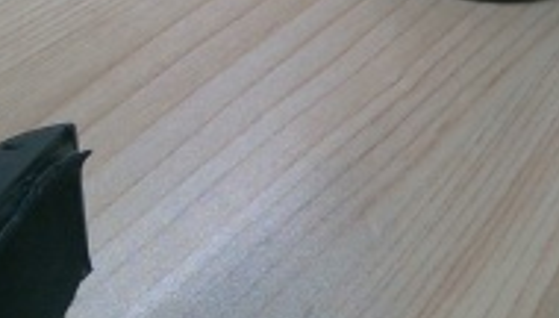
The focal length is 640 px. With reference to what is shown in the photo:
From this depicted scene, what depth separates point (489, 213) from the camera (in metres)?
0.16

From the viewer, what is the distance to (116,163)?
0.16 metres

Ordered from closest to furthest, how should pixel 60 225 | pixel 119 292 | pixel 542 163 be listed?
pixel 60 225 < pixel 119 292 < pixel 542 163

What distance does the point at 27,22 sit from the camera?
0.583ft

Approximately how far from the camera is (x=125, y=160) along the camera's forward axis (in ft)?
0.53

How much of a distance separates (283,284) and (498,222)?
5.6 centimetres

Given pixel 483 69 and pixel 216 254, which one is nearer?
pixel 216 254

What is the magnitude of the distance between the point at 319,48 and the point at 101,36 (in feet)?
0.20

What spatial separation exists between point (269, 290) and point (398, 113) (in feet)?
0.20

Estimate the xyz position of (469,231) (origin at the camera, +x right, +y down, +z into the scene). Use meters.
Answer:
(0.047, 0.018, 0.159)

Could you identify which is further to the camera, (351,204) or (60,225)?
(351,204)

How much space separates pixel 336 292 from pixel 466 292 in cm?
3.1

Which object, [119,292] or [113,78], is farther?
[113,78]

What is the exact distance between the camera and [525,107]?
0.581 feet

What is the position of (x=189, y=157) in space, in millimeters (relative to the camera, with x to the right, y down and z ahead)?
(-23, -1, 163)

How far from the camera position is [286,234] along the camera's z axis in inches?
6.11

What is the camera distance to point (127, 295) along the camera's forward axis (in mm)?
146

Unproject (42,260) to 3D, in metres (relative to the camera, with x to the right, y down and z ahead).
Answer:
(-0.031, 0.013, 0.082)

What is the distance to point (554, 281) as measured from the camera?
0.508 ft

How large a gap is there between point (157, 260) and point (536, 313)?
8.9 cm

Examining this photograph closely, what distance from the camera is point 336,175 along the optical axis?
16.3cm

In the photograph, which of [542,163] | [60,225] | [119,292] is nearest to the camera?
[60,225]
